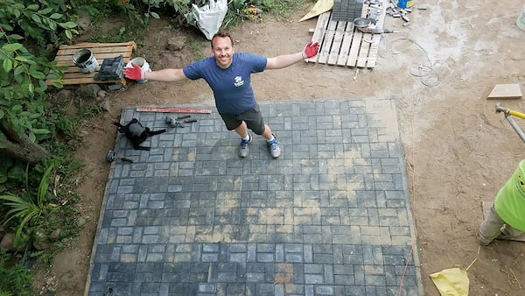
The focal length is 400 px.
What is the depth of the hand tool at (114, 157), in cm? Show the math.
Edge pixels: (108, 151), (132, 163)
Physical size parallel to the image plane ≈ 36.4 cm
Size in the image = √((132 − 108)² + (163 − 151)²) = 27 px
Distance = focal length × physical size / size in the image = 400 × 36.4 / 27 = 539.3 cm
